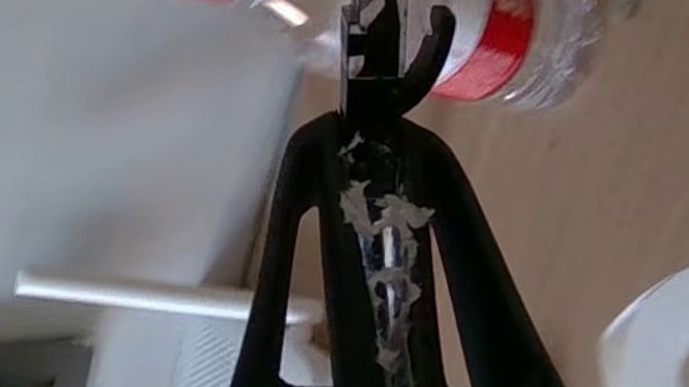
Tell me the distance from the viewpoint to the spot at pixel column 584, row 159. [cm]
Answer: 38.4 centimetres from the camera.
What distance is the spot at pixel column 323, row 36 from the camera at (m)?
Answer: Approximately 0.277 metres.
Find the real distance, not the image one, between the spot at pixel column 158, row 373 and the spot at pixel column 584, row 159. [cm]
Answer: 31.8 centimetres
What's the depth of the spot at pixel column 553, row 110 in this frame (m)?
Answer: Roughly 0.395 metres from the viewpoint.
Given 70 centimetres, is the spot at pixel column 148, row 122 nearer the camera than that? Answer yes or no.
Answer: yes
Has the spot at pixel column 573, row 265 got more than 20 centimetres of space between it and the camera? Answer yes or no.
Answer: yes
